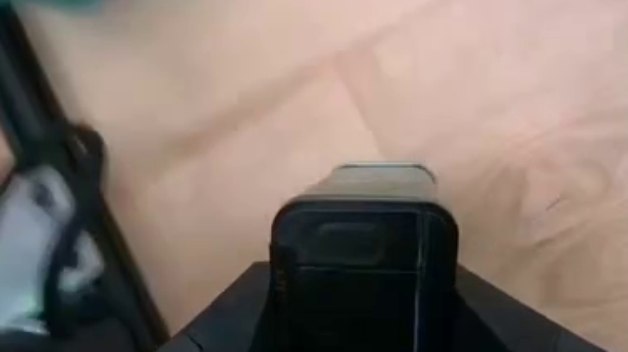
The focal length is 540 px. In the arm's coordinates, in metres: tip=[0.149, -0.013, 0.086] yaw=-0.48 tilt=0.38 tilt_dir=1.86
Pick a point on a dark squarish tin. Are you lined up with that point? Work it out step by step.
Dark squarish tin: at (360, 307)
Going straight down, the gripper lands at: (345, 290)
Error right in the picture ≈ 0.007 m
Error up in the picture ≈ 0.002 m
Picture right, in the arm's axes = (cos(yaw), sin(yaw)) = (cos(-0.48), sin(-0.48)) = (0.887, -0.462)
Picture up, in the arm's axes = (-sin(yaw), cos(yaw)) = (0.462, 0.887)
Move = error right · picture right + error up · picture up = 0.007 · (0.887, -0.462) + 0.002 · (0.462, 0.887) = (0.007, -0.001) m
Goal = tip + move = (0.149, -0.013) + (0.007, -0.001) = (0.156, -0.014) m
Distance to move = √(0.007² + (-0.001)²) = 0.007 m
Lined up (within 0.02 m)? 0.007 < 0.02, so yes
